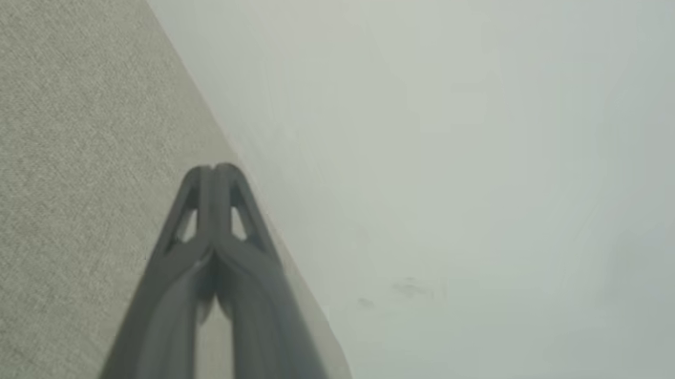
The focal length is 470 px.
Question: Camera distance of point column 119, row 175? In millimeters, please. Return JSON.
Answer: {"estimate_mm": 246}

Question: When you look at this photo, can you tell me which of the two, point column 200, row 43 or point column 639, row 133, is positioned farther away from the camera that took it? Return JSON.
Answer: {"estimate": "point column 639, row 133"}

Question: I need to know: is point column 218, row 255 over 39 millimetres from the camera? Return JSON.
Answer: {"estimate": true}

